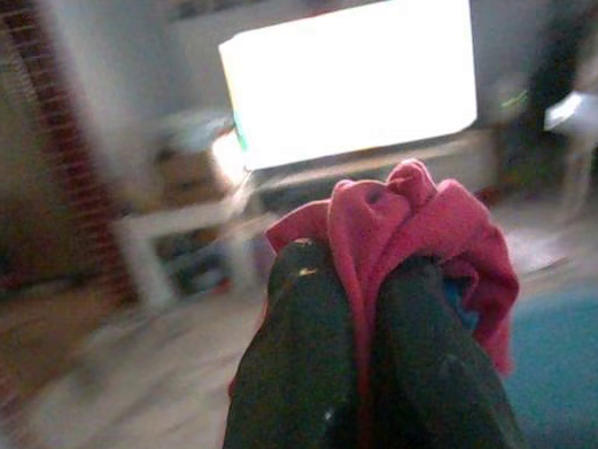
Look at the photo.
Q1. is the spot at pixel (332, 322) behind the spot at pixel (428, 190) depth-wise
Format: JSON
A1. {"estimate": false}

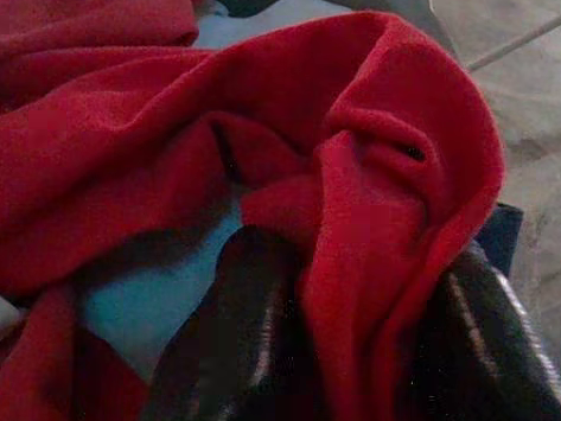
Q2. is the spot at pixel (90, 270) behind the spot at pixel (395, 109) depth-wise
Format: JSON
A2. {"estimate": true}

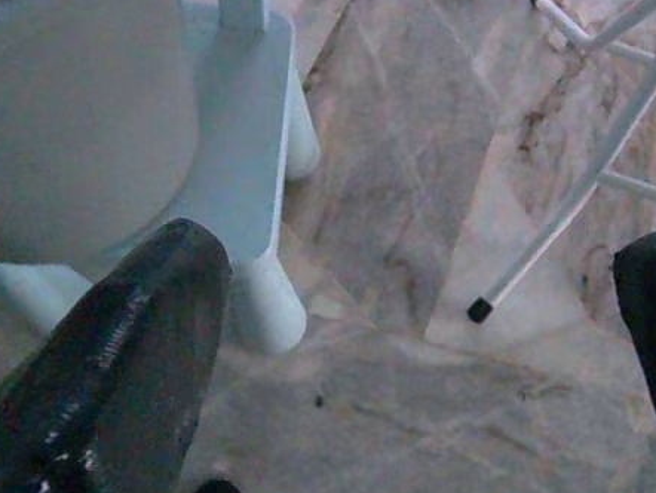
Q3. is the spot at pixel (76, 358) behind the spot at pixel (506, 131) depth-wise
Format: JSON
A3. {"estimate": false}

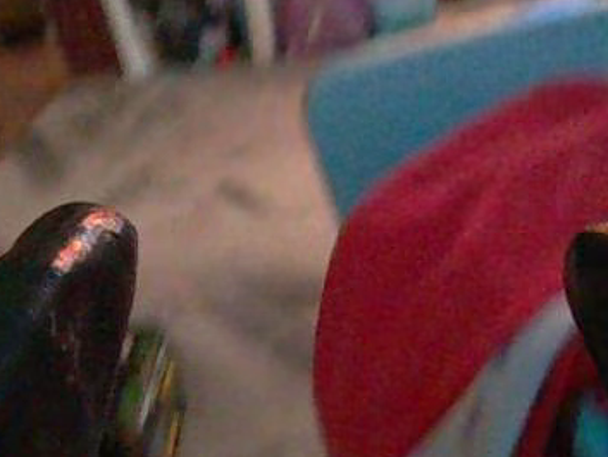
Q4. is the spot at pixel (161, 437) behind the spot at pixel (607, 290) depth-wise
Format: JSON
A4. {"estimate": true}

